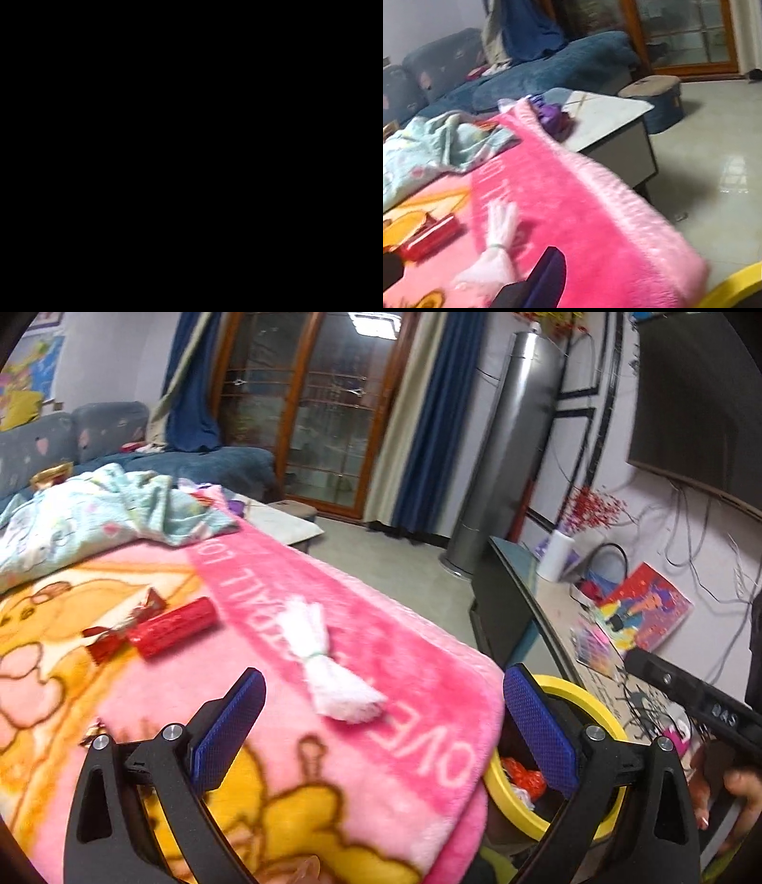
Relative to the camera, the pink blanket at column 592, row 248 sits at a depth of 31cm.
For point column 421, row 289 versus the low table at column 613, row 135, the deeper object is the low table at column 613, row 135.
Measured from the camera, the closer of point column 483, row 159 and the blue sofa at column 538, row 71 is point column 483, row 159.
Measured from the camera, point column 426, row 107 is 269cm away.
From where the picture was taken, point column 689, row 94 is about 207cm away.
